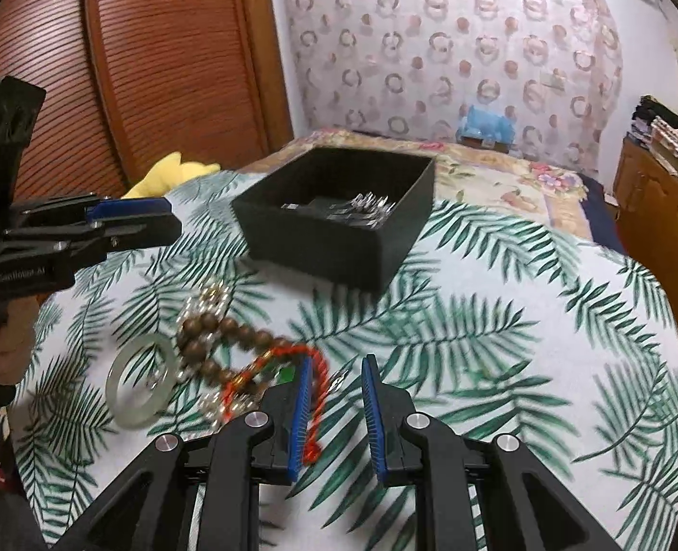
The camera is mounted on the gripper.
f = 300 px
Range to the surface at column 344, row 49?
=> 1646 millimeters
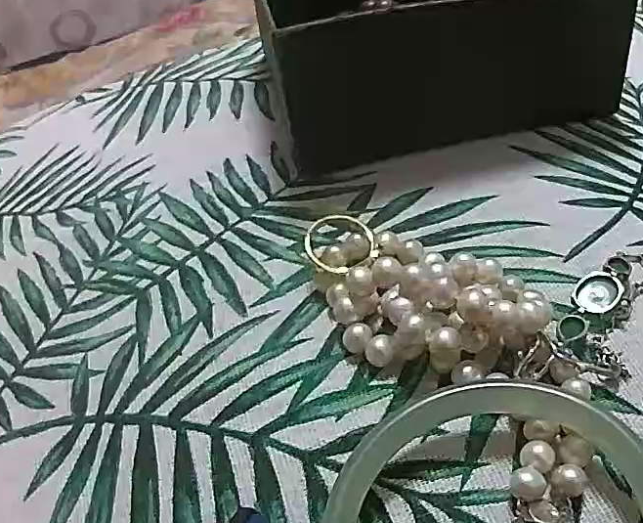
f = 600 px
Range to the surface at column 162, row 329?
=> 172 millimeters
